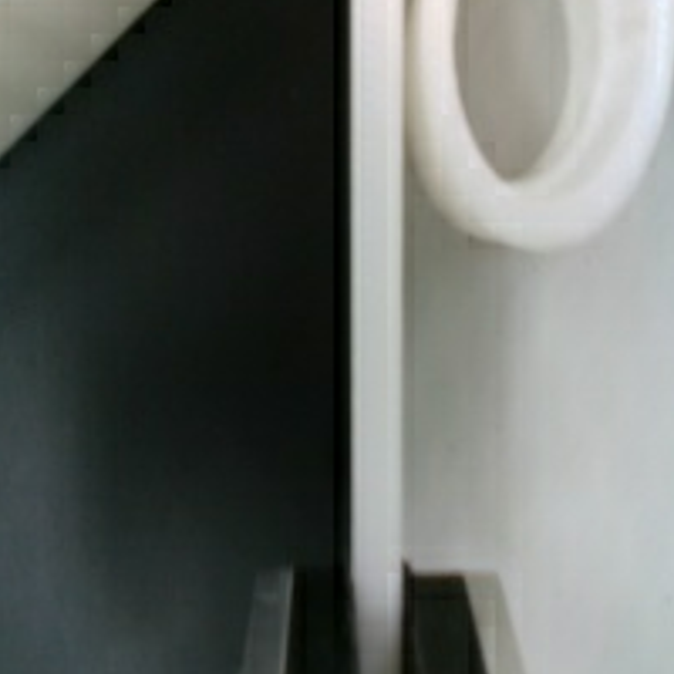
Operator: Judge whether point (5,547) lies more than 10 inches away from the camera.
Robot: No.
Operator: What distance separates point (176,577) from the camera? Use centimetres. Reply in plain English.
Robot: In this image, the depth of point (176,577) is roughly 12.0 centimetres.
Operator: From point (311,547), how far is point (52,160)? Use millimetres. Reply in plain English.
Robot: The actual distance between point (311,547) and point (52,160) is close to 73 millimetres.
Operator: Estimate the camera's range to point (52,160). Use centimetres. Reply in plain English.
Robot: The distance from the camera to point (52,160) is 11.4 centimetres.
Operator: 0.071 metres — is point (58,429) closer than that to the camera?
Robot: No.
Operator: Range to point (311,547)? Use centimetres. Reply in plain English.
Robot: Along the camera's viewing axis, point (311,547) is 11.9 centimetres out.
